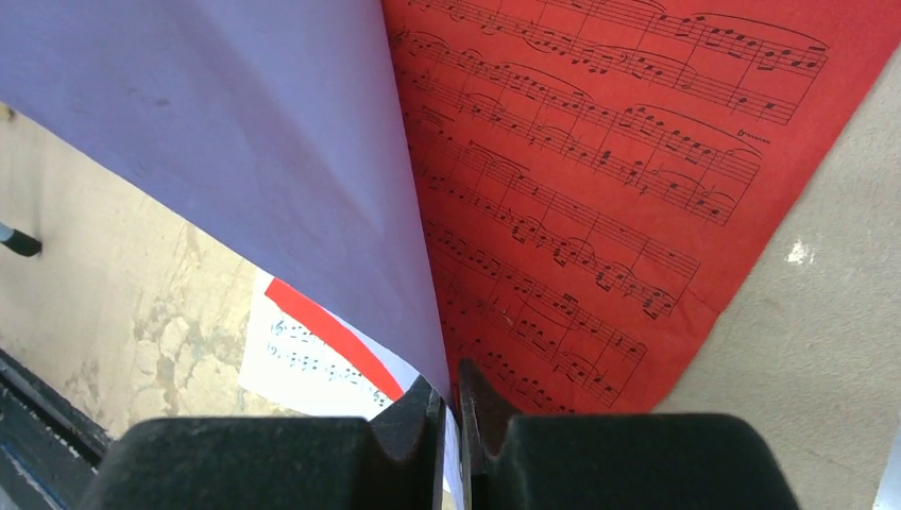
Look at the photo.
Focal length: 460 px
Measured left/right from the fingertips, the white page at (319, 366) sits 76 mm left.
To be in line with the red page at (596, 191), the fingertips should slide 58 mm right.
In the gripper's forward direction, the gap from the tips to the white page at (319, 366) measures 72 mm.
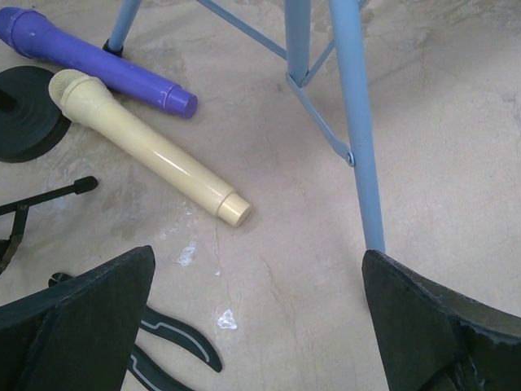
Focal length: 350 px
Measured left/right from the fingertips, the pale-blue music rack at (356, 122) sits 52 mm right.
To be in line with the tan microphone at (148, 150), the fingertips should slide 110 mm left.
In the gripper's forward direction, the gap from the tips to the purple microphone at (91, 61) measures 259 mm.
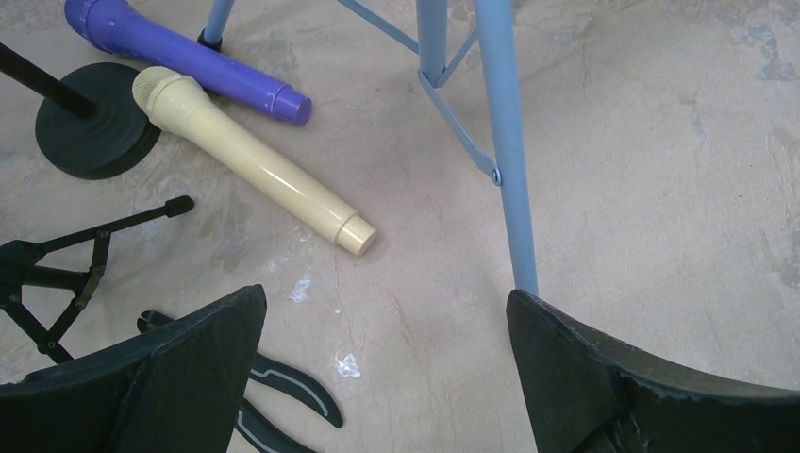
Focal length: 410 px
Measured left/right from the fingertips, the round-base mic holder at (89, 132) sits 265 mm left.
To be in line with the black tripod holder at (57, 275), the fingertips should slide 241 mm left.
In the gripper's forward direction, the gap from the tips to the purple microphone at (189, 57) measures 254 mm.
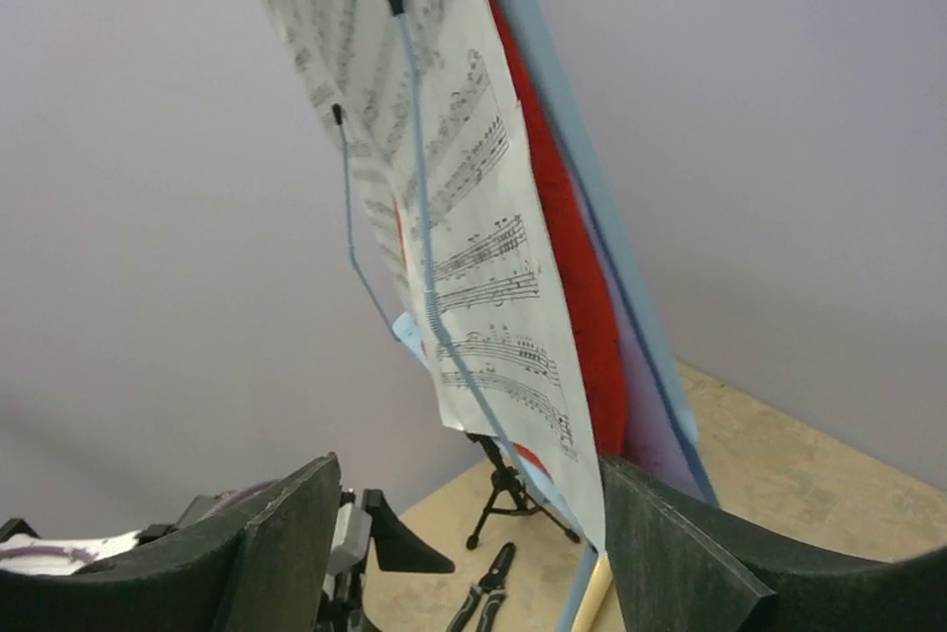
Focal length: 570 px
Measured left/right from the fingertips, the red page at (572, 263) sits 29 mm right.
To be in line with the white page at (487, 277), the fingertips should slide 7 mm right.
In the gripper's forward direction, the gap from the tips to the red page at (572, 263) measures 43 mm.
